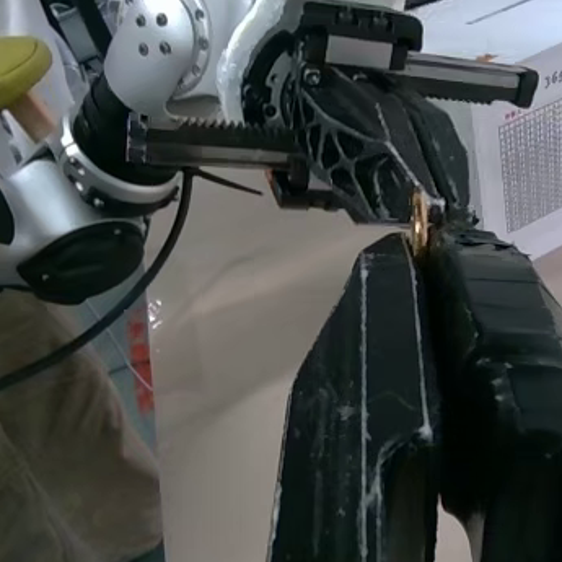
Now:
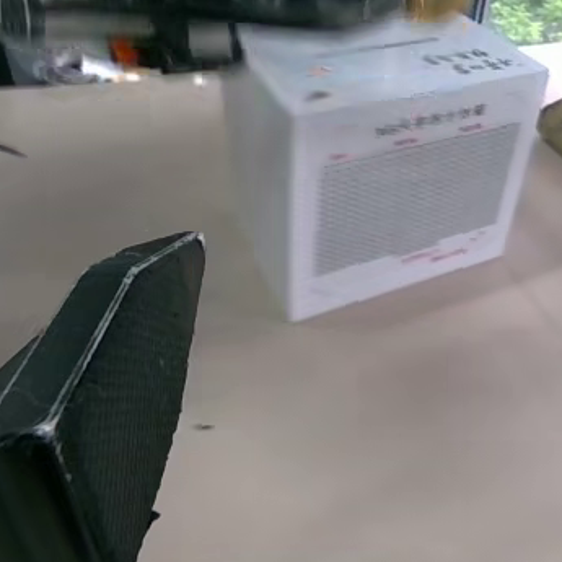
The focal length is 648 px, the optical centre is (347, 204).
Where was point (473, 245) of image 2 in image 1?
out of view
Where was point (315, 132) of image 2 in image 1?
hidden
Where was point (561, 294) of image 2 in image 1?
out of view
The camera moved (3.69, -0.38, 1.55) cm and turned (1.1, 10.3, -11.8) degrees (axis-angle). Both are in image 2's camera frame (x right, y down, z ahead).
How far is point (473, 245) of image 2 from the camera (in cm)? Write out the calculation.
Same point in image 1: out of view, so can't triangulate
Estimated depth ≈ 41.2 cm
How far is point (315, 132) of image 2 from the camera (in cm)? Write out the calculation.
Same point in image 1: hidden, so can't triangulate
Estimated depth ≈ 31.9 cm
